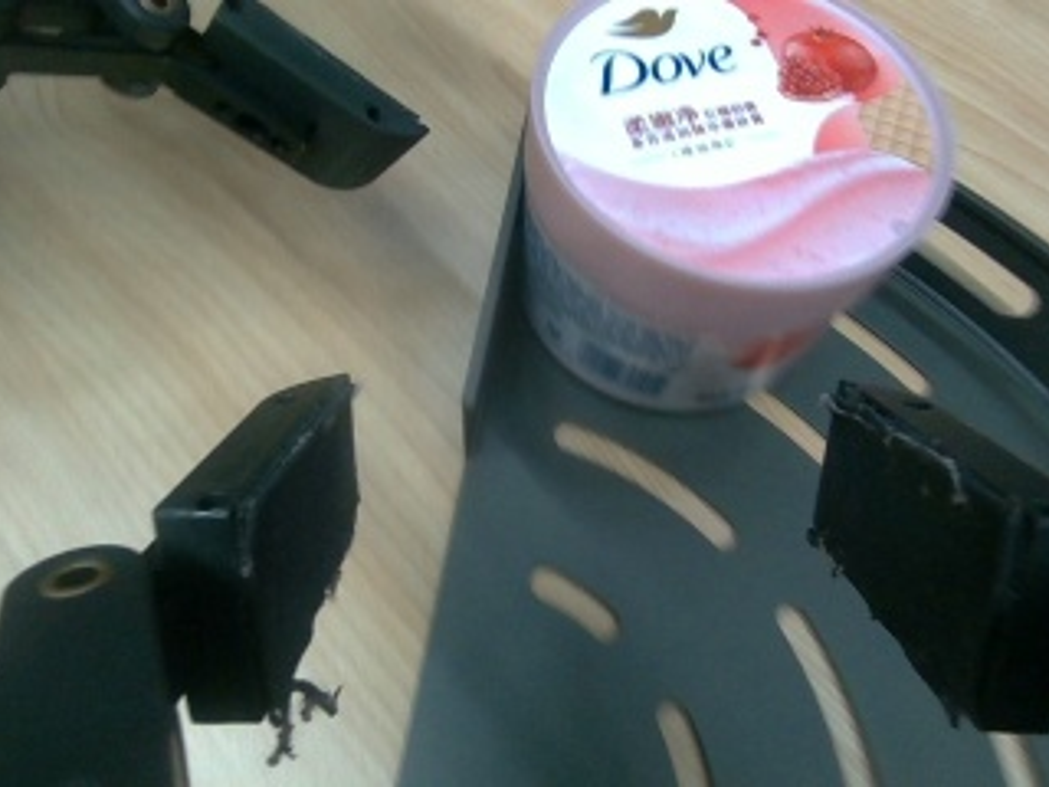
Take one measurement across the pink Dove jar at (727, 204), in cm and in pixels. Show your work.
True span ≈ 9.1 cm
Opposite edges: (526, 204), (942, 204)
Span in pixels = 942 - 526 = 416 px
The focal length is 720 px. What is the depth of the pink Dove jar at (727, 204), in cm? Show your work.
Distance from the camera = focal length × true span / span in pixels = 720 × 9.1 / 416 = 15.8 cm
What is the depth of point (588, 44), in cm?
16.6
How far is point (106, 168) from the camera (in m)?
0.23
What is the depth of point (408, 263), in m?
0.22
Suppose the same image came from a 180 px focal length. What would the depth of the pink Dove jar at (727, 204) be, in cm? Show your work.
Distance from the camera = focal length × true span / span in pixels = 180 × 9.1 / 416 = 3.9 cm
